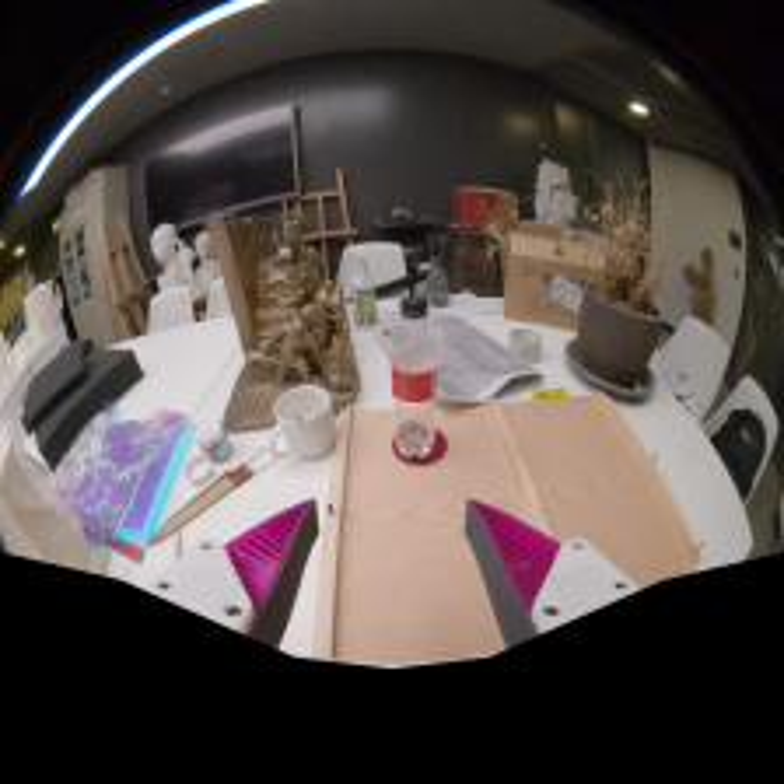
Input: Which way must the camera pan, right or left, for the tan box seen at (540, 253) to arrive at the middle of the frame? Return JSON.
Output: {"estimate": "right"}
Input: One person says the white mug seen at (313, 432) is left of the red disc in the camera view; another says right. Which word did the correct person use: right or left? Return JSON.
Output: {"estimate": "left"}
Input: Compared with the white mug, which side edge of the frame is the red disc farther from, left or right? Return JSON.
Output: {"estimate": "left"}
